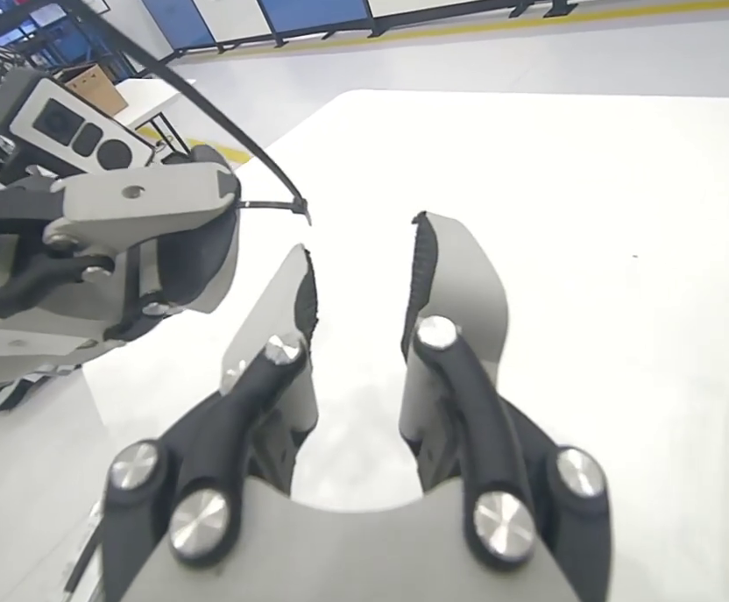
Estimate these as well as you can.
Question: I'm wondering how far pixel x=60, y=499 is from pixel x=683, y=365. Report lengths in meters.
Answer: approximately 1.487 m

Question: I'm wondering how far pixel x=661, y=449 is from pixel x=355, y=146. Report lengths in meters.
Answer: approximately 0.454 m

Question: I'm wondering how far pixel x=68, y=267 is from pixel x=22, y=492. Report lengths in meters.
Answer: approximately 1.549 m

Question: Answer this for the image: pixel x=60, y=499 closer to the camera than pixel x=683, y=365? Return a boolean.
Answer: false

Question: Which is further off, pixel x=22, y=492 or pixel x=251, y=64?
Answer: pixel x=251, y=64

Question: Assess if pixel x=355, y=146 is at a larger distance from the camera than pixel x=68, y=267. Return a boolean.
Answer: true

